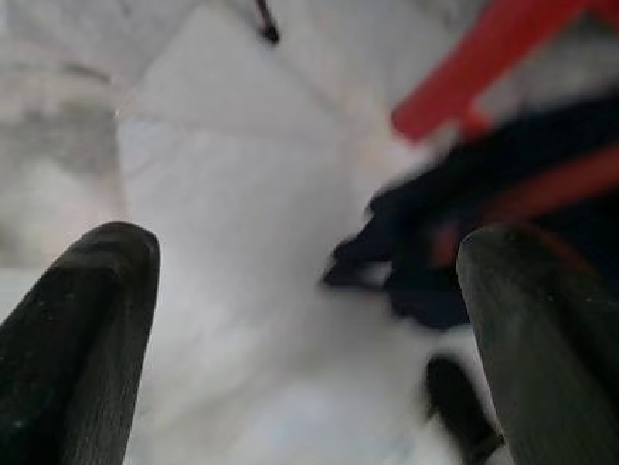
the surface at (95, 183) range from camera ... 69.8 cm
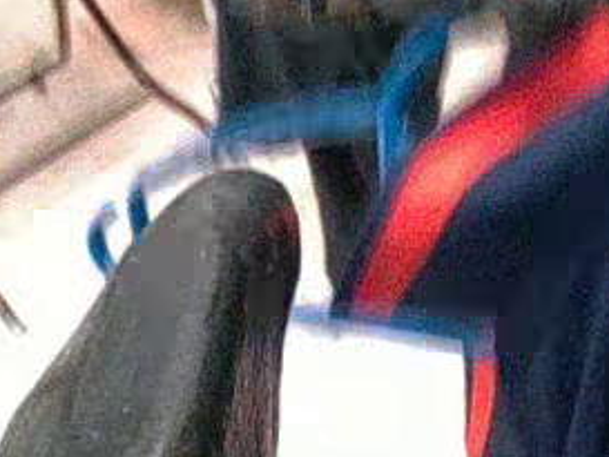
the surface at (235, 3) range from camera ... 28.2 cm
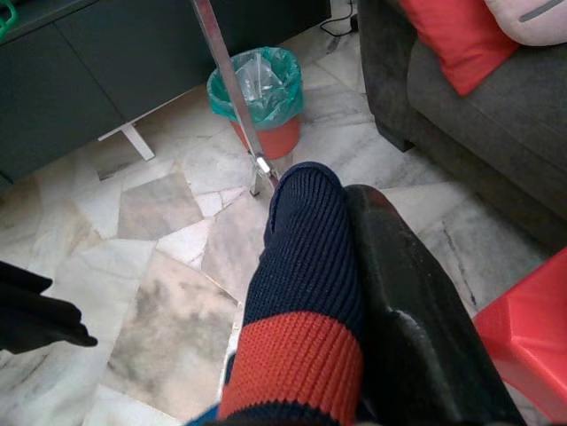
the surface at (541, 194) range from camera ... 60.9 cm
